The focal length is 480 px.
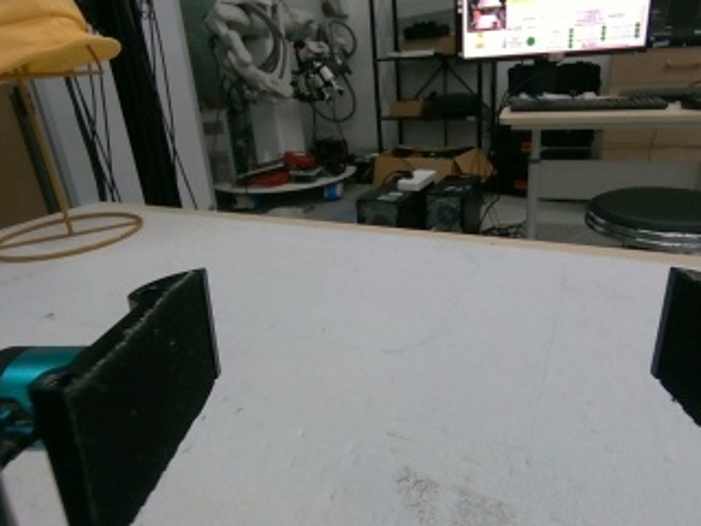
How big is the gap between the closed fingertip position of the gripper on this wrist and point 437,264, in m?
0.303

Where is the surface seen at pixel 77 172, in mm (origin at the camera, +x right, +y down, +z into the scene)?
(-908, -304, 1644)

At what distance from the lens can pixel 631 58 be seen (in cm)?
199.5

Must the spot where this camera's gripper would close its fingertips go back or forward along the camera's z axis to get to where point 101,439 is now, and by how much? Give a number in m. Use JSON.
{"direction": "back", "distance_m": 0.048}

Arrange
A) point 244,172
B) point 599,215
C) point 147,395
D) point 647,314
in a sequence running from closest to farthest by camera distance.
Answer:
point 147,395 < point 647,314 < point 599,215 < point 244,172

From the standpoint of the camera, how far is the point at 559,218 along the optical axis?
86.83 inches

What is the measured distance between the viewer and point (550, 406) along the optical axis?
0.761 ft

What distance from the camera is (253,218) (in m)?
0.591

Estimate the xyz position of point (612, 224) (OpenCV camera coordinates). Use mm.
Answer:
(529, -78, 923)

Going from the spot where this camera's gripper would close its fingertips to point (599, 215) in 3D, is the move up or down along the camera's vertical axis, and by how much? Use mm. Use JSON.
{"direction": "up", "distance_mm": 107}

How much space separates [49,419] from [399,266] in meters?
0.361

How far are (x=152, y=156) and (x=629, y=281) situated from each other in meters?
1.350

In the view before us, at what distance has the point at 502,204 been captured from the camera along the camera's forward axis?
2.591 metres

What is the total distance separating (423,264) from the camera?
412mm

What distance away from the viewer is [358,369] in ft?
0.921

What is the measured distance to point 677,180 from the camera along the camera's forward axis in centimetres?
148.6

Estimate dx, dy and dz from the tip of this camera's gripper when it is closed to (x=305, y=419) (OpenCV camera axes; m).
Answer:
(-0.039, 0.072, 0.133)

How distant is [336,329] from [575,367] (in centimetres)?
15.1

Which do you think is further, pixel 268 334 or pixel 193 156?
pixel 193 156

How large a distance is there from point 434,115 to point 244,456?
3002 mm

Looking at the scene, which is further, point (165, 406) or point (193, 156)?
point (193, 156)

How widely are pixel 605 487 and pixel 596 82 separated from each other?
255.2 centimetres

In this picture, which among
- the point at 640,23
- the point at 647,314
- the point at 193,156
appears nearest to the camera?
the point at 647,314

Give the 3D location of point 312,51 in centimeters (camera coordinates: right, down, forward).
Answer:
(-23.8, -134.6, 304.3)

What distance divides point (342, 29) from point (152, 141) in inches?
95.26

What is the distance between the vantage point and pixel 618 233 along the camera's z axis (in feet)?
3.002

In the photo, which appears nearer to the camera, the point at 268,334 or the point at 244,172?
the point at 268,334
